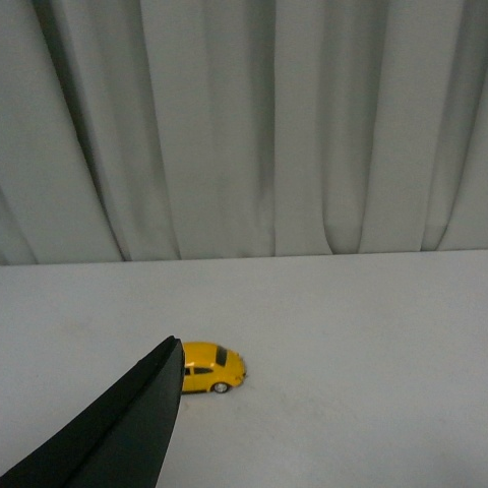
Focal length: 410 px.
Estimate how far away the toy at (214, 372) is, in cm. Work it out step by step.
Real span ≈ 4.6 cm
Endpoints: (214, 343), (214, 390)
Span in pixels = 390 - 343 = 47 px
Distance from the camera = focal length × real span / span in pixels = 410 × 4.6 / 47 = 40.1 cm
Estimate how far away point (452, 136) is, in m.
0.48
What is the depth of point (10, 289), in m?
0.57
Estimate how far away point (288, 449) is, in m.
0.35
